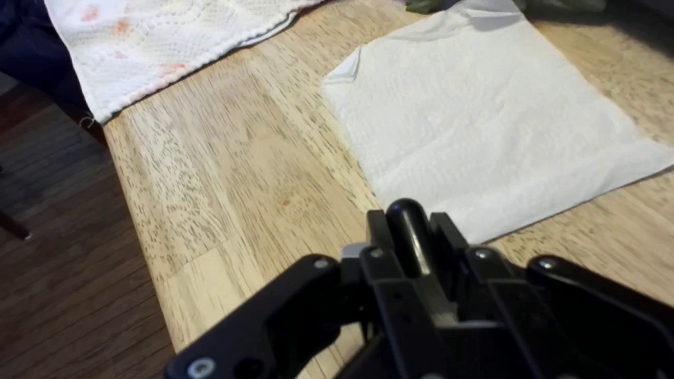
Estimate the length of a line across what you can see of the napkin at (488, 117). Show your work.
Physical size ≈ 13.8 cm
Edge pixels: (365, 173), (582, 76)
Apparent size = sqrt((582 - 365)^2 + (173 - 76)^2) = 238 px
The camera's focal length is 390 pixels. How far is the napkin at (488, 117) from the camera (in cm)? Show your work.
Depth = focal length * physical size / apparent size = 390 * 13.8 / 238 = 22.6 cm
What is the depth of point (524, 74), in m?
0.228
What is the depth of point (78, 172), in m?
1.464
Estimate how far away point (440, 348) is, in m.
0.078
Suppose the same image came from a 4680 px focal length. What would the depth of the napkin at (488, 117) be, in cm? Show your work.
Depth = focal length * physical size / apparent size = 4680 * 13.8 / 238 = 271.4 cm
